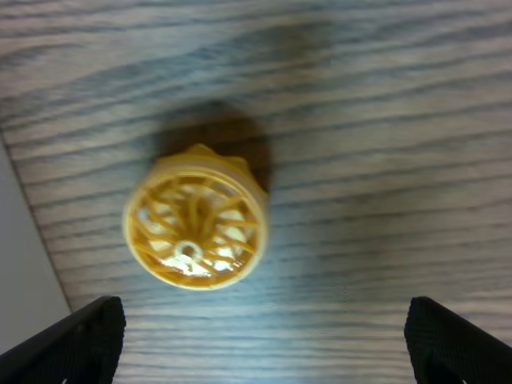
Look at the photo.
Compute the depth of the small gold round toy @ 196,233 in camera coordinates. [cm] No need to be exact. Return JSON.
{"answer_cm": 11}
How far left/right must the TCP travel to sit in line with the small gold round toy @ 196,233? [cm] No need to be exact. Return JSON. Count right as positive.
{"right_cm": -2}
